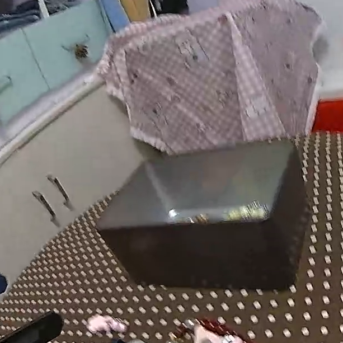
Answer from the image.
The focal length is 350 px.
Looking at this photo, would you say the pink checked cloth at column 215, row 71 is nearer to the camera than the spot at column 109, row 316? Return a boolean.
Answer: false
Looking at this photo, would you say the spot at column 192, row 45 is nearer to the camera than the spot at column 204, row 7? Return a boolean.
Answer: true
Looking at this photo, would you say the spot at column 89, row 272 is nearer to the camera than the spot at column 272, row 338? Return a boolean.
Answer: false
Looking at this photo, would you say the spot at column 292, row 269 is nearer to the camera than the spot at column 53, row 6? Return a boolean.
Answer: true
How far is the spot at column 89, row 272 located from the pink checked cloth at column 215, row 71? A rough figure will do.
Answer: about 82 centimetres
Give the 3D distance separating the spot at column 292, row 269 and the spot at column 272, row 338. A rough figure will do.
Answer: about 5 centimetres
